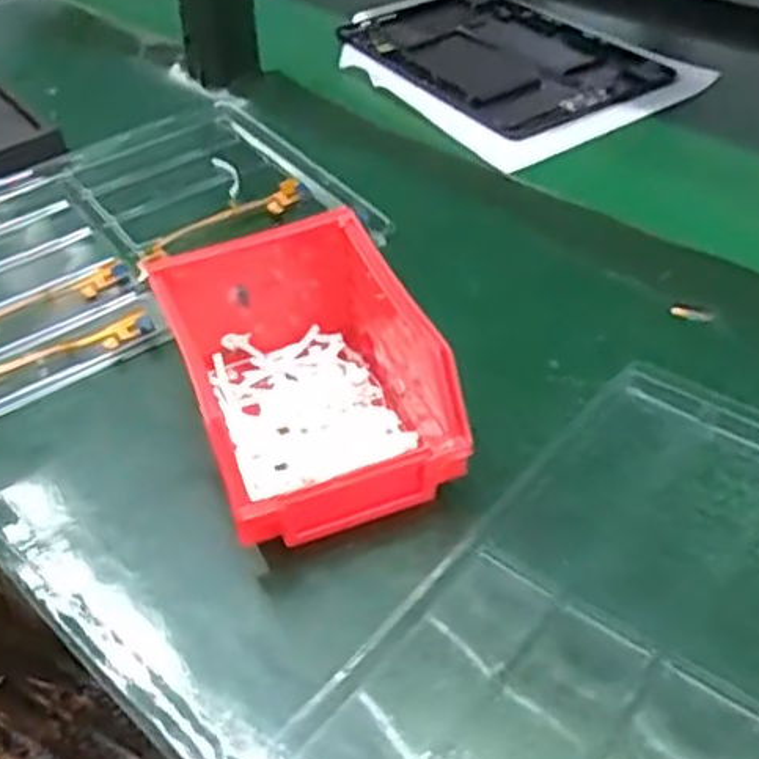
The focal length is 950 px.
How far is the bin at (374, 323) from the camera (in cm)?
43.2
